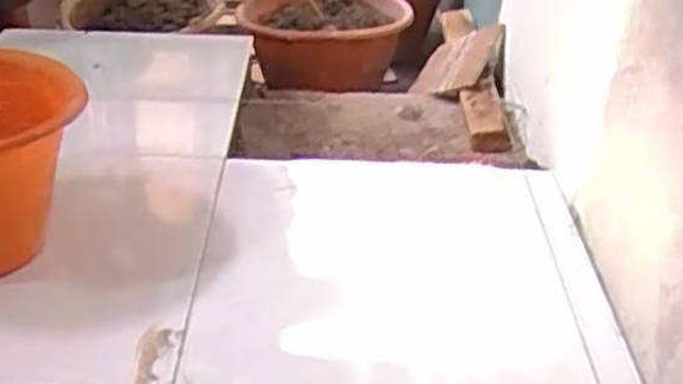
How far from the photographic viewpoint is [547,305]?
835mm

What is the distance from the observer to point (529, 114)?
1183 millimetres

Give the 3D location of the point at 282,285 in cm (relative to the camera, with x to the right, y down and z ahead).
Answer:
(-5.8, 9.1, 85.8)

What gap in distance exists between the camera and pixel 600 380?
755 millimetres

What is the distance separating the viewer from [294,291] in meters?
0.85

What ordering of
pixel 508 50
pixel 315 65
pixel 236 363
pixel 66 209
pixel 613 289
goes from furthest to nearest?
pixel 315 65 → pixel 508 50 → pixel 66 209 → pixel 613 289 → pixel 236 363

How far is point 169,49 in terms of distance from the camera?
1473mm

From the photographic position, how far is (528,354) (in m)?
0.78

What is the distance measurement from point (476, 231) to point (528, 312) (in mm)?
146

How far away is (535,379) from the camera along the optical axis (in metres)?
0.76

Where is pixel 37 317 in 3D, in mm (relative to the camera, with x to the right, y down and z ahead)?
(-281, 116, 814)

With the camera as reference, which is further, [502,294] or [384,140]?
[384,140]

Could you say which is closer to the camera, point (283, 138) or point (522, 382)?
point (522, 382)

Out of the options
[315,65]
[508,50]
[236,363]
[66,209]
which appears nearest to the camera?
[236,363]

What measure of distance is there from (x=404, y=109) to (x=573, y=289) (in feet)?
1.78

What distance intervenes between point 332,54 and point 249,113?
323 mm

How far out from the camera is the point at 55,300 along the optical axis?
0.83 m

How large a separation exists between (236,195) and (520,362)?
37.8 centimetres

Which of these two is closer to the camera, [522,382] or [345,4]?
[522,382]

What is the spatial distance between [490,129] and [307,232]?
1.437 feet

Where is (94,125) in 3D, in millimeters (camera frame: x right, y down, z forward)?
(-369, -100, 1312)

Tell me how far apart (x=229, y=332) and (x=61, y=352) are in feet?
0.48

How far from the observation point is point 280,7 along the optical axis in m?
1.62
